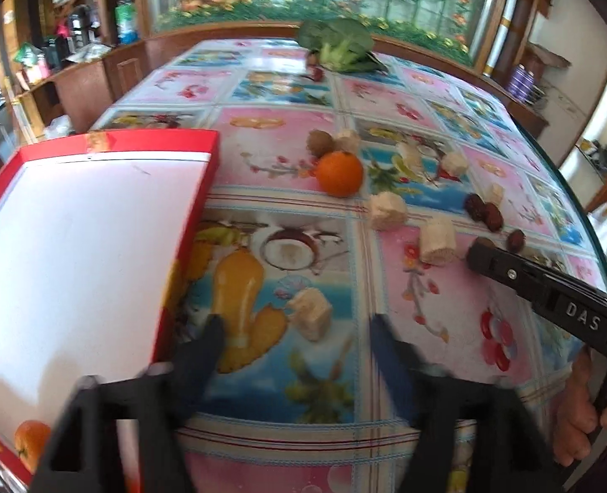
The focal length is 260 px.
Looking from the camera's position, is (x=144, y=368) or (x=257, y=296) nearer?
(x=144, y=368)

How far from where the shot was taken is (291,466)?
0.283 feet

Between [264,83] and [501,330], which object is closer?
[501,330]

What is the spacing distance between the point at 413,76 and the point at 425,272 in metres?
0.476

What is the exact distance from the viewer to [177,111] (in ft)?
0.793

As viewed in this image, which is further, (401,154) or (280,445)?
(401,154)

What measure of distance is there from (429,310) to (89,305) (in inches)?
8.04

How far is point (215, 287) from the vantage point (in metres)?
0.135

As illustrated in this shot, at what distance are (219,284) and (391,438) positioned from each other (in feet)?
0.410

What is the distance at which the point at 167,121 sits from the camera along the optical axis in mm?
227

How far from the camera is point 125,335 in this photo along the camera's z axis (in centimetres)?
10.6

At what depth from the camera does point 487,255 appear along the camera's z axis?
0.134 m

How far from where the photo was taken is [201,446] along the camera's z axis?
0.087 meters

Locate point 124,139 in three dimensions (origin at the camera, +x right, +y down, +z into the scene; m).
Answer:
(-0.150, -0.092, 0.164)

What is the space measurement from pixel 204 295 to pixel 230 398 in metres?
0.057

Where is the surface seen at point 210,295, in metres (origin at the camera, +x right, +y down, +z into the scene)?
(-0.051, 0.027, 0.133)

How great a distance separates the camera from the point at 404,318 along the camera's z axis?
0.449 feet

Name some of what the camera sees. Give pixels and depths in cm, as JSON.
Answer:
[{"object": "table", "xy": [444, 312], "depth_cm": 14.1}]
